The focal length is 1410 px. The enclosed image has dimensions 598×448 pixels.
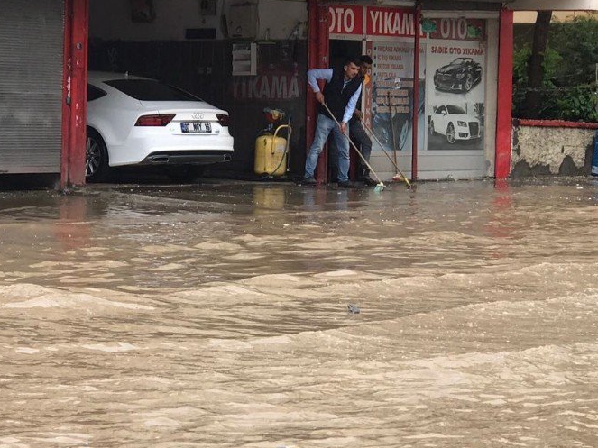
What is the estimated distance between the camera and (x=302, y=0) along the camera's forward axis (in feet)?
67.3

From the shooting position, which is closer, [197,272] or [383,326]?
[383,326]

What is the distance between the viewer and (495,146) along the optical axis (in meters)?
23.1

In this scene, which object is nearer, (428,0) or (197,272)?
(197,272)

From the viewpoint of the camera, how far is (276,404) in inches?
254

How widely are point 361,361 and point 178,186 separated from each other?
12.0m

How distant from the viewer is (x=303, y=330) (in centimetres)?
832

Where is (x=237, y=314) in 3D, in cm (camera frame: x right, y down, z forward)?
(-39, 57, 884)

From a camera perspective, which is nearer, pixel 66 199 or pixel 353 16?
pixel 66 199

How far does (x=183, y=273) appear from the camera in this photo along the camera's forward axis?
10.5 m

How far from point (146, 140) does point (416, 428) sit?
12393mm

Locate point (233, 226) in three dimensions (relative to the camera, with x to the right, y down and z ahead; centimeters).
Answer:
(-65, 3, 1382)

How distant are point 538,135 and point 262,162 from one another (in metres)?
5.49

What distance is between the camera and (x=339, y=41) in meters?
21.5

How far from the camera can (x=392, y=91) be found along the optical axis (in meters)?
21.6

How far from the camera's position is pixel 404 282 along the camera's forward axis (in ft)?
34.0

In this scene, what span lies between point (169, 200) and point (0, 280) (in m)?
7.28

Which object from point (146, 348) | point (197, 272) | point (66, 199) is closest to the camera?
point (146, 348)

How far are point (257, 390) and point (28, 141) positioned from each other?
36.8 feet

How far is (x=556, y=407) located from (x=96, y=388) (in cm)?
216

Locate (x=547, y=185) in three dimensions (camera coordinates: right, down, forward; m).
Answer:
(3.80, -0.59, 21.67)

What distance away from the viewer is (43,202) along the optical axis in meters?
16.1

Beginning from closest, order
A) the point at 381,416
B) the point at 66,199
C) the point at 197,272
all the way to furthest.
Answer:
the point at 381,416 → the point at 197,272 → the point at 66,199
